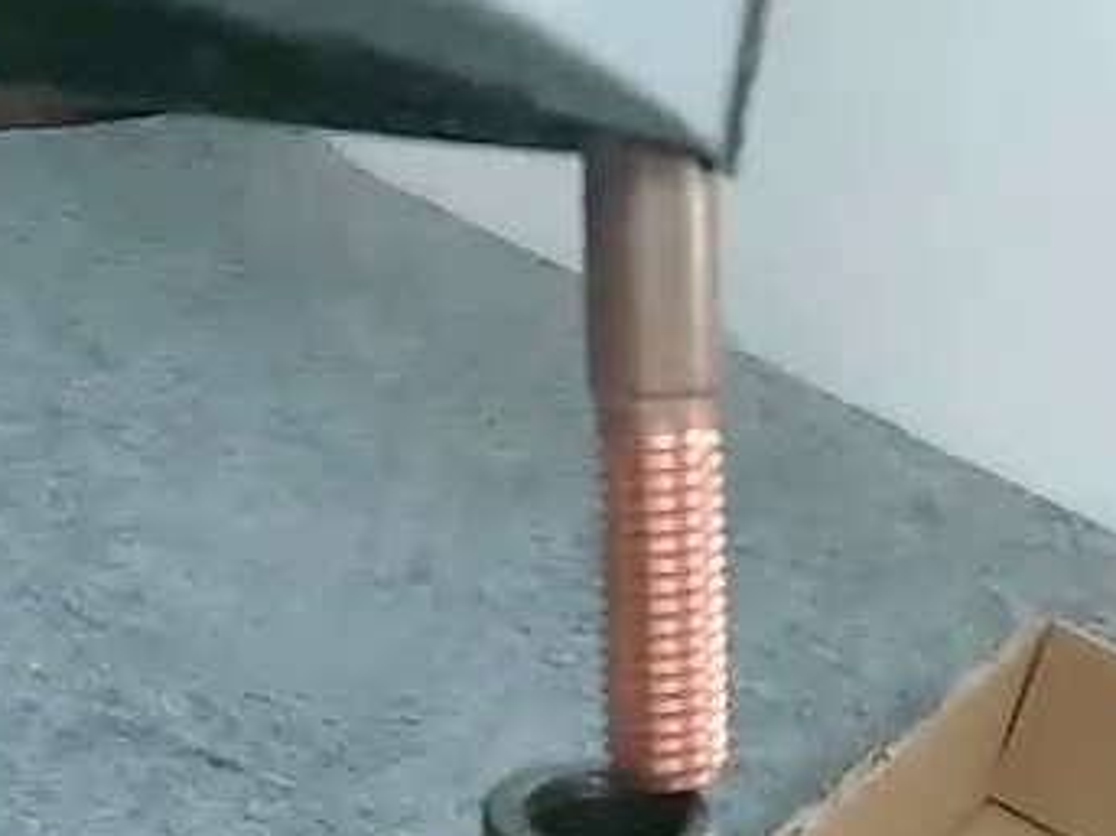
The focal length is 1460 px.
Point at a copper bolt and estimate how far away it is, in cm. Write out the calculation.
Location: (652, 203)
Endpoints: (649, 143), (663, 787)
Span in pixels = √((663 - 649)² + (787 - 143)²) = 644 px
Actual span ≈ 4.9 cm
Distance from the camera = focal length × actual span / span in pixels = 1460 × 4.9 / 644 = 11.1 cm
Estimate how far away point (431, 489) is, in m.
0.447
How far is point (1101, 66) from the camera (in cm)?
46.2
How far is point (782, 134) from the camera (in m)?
0.545
